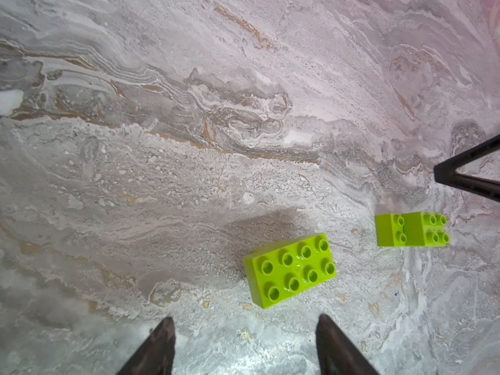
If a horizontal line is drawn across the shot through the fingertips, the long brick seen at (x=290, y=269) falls above it.
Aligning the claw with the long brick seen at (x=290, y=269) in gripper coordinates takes 0.030 m to the right and 0.025 m down.
